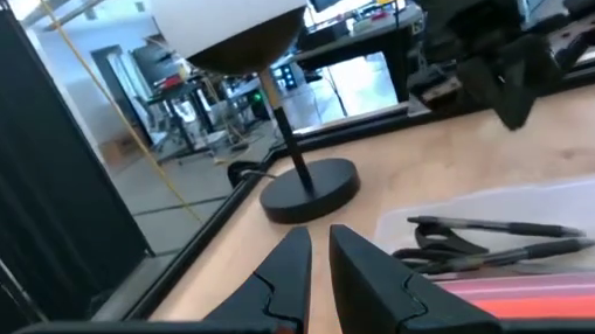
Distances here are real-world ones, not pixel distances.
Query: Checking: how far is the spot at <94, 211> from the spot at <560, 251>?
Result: Approximately 241.9 cm.
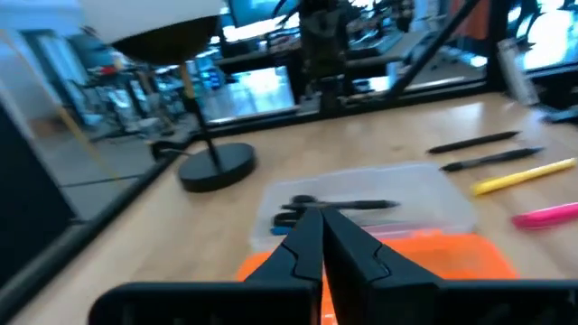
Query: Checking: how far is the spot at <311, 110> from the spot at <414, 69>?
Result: Approximately 25.0 cm.
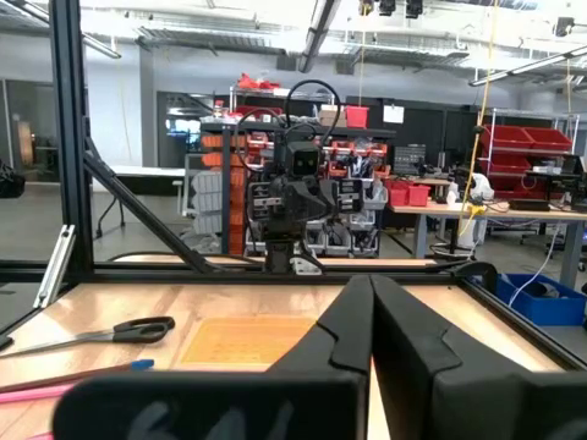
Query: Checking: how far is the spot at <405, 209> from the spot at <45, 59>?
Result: Approximately 472.8 cm.
